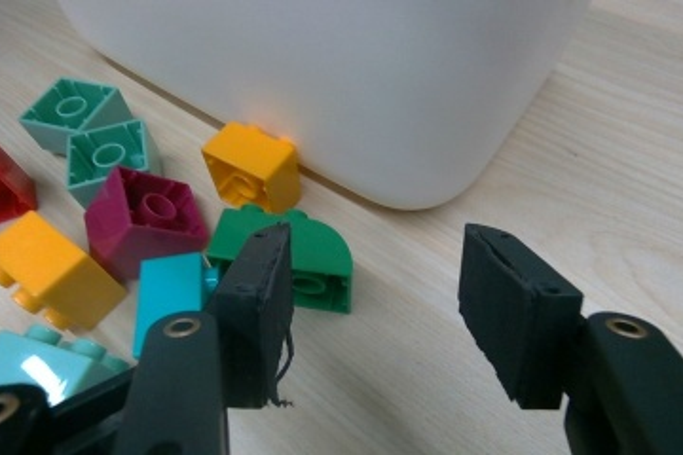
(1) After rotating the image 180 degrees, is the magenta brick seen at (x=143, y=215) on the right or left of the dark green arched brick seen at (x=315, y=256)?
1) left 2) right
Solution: 2
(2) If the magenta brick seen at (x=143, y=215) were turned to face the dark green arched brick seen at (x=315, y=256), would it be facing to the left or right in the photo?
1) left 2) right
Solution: 2
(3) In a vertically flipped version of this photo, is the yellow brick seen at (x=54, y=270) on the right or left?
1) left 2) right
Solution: 1
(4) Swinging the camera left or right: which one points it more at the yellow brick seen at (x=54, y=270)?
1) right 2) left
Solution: 2
